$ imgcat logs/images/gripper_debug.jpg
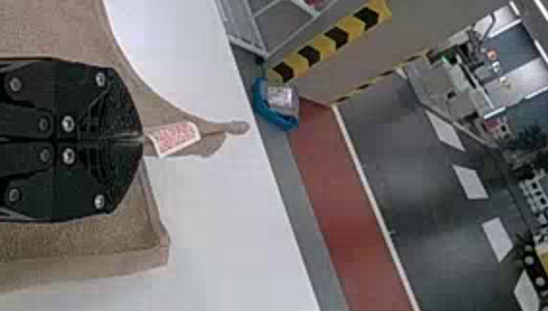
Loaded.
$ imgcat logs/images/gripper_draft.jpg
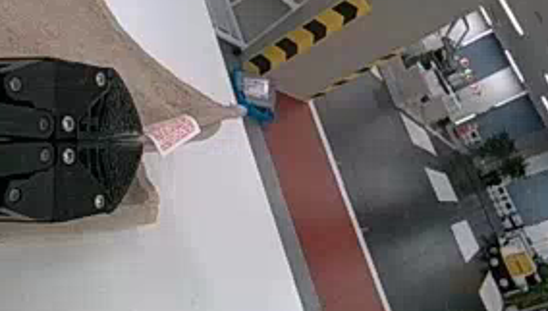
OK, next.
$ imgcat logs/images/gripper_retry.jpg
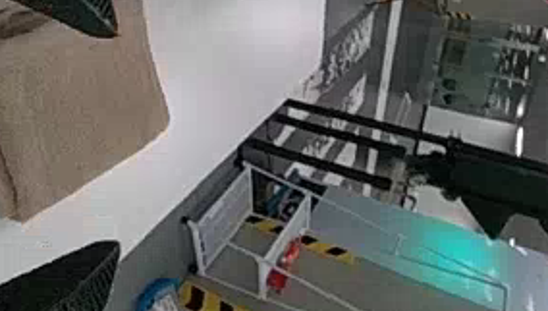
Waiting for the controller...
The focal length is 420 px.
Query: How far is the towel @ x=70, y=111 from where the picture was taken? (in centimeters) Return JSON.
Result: {"estimate_cm": 35}
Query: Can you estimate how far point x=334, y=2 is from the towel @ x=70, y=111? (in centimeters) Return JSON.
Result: {"estimate_cm": 317}
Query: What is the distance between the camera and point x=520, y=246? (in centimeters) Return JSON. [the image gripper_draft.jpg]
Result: {"estimate_cm": 782}
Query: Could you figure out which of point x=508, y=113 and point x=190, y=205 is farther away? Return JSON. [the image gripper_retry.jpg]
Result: {"estimate": "point x=508, y=113"}
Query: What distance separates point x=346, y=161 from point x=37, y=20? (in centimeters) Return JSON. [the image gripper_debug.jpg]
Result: {"estimate_cm": 268}
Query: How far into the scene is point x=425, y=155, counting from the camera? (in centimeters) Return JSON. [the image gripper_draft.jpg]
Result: {"estimate_cm": 706}
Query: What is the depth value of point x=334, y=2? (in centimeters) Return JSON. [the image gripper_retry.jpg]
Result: {"estimate_cm": 323}
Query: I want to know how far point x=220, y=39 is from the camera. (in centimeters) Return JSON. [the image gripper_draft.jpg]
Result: {"estimate_cm": 235}
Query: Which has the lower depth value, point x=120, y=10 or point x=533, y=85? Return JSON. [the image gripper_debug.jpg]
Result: {"estimate": "point x=120, y=10"}
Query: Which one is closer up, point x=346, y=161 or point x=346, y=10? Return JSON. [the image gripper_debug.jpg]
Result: {"estimate": "point x=346, y=10"}
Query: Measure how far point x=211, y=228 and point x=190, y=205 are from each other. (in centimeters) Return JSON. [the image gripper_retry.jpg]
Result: {"estimate_cm": 20}
